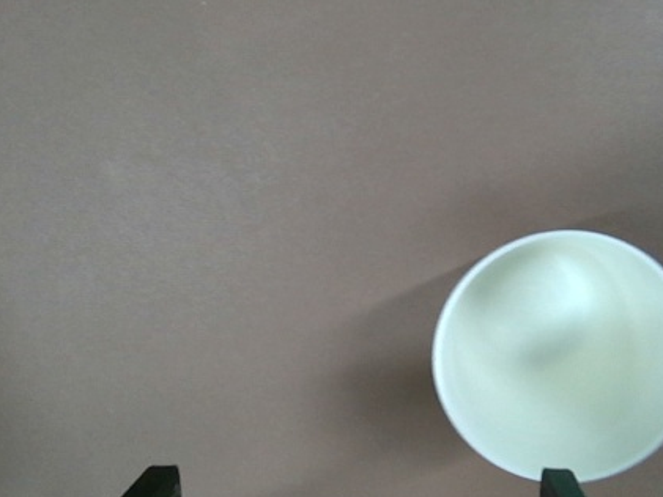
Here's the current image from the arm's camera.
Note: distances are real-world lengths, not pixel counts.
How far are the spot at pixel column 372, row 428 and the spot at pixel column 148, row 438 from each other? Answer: About 10.2 cm
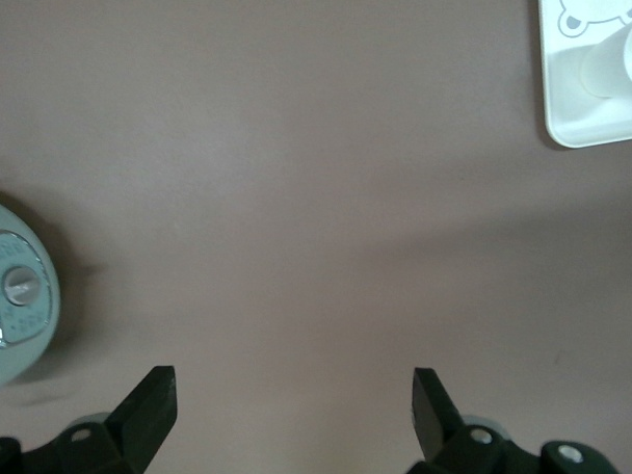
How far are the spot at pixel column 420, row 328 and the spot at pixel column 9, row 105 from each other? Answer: About 55.5 cm
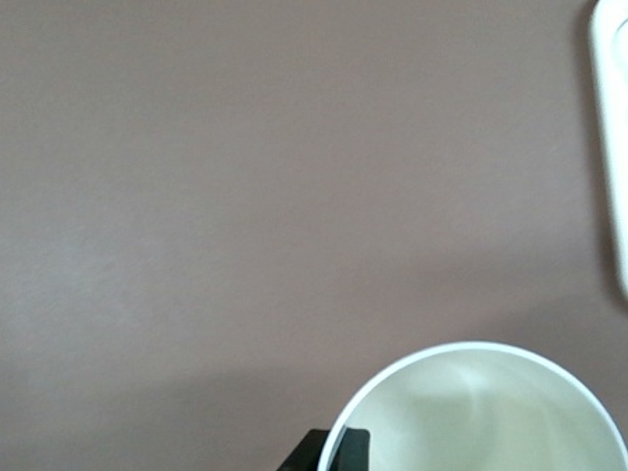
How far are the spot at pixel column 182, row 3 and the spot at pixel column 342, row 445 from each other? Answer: About 30.1 cm
